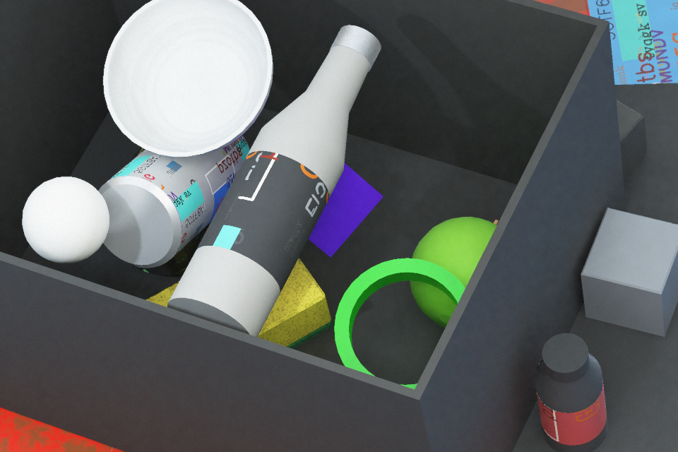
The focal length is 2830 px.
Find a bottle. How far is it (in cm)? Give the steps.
Location: (277, 196)
Edges: (246, 157), (327, 200)
Span in the image = sqrt((327 - 246)**2 + (200 - 157)**2) = 92 px
Physical span ~ 5.9 cm
Distance = focal length * physical span / span in the image = 2830 * 5.9 / 92 = 181.5 cm
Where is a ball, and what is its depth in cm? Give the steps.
Location: (66, 219)
Edges: (22, 219), (109, 219)
Span in the image = 109 - 22 = 87 px
Physical span ~ 5.6 cm
Distance = focal length * physical span / span in the image = 2830 * 5.6 / 87 = 182.2 cm
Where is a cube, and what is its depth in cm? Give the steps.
Location: (632, 272)
Edges: (619, 324), (646, 217)
Span in the image = sqrt((646 - 619)**2 + (324 - 217)**2) = 110 px
Physical span ~ 7.7 cm
Distance = focal length * physical span / span in the image = 2830 * 7.7 / 110 = 198.1 cm
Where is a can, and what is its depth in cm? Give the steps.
Location: (166, 202)
Edges: (141, 152), (204, 227)
Span in the image = sqrt((204 - 141)**2 + (227 - 152)**2) = 98 px
Physical span ~ 6.5 cm
Distance = focal length * physical span / span in the image = 2830 * 6.5 / 98 = 187.7 cm
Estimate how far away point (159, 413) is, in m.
1.863
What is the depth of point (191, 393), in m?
1.814
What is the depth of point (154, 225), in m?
1.854
